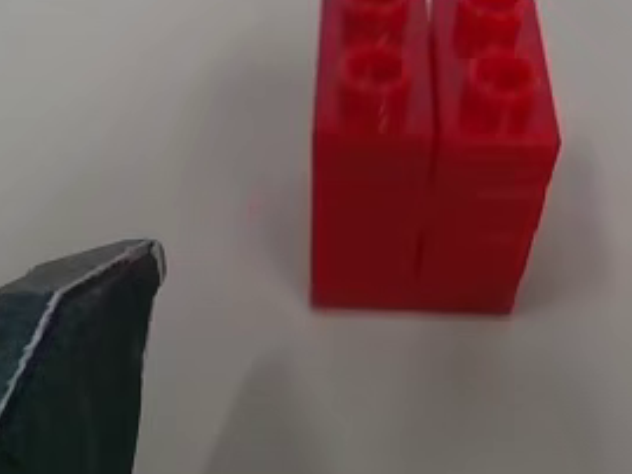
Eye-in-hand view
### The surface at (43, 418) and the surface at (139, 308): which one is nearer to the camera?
the surface at (43, 418)

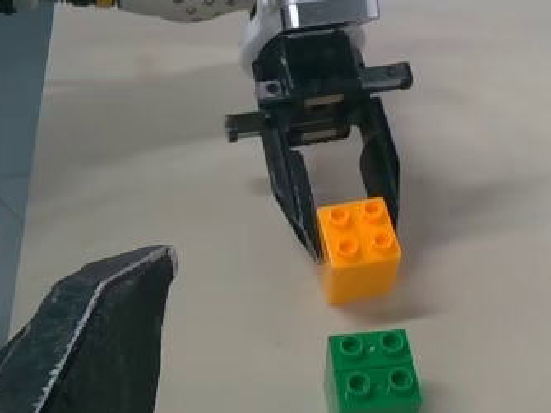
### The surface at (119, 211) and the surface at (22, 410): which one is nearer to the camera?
the surface at (22, 410)

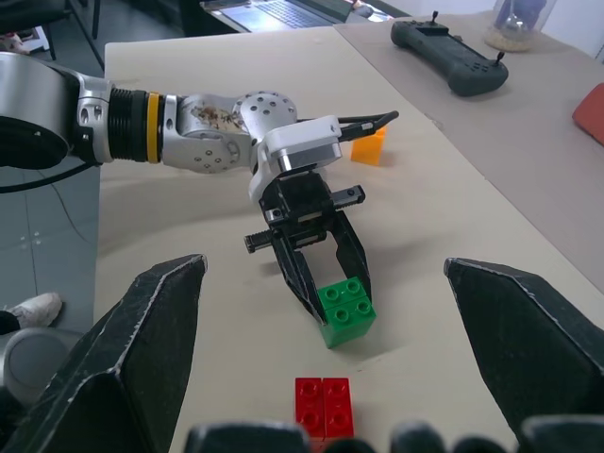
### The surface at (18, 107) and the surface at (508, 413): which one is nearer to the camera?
the surface at (508, 413)

